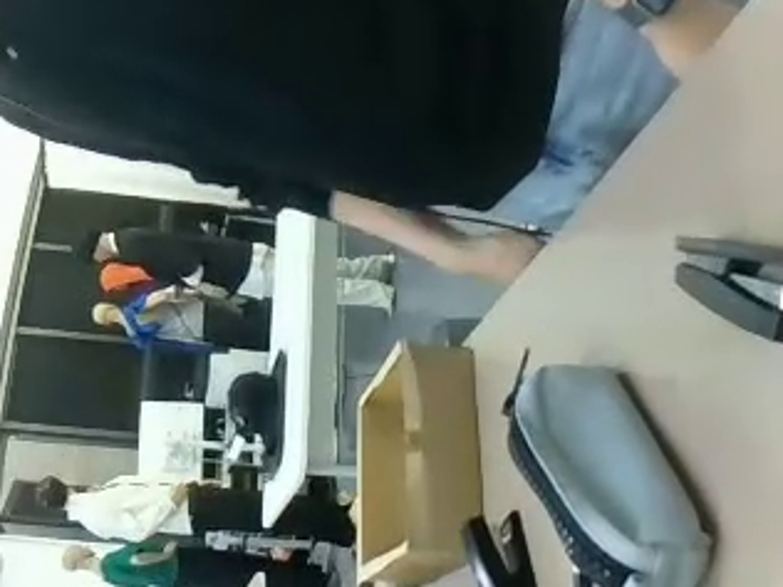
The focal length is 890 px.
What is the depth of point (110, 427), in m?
6.599
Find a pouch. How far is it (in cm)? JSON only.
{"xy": [608, 489], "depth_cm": 56.9}
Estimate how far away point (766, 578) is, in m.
0.491
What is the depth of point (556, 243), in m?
0.820
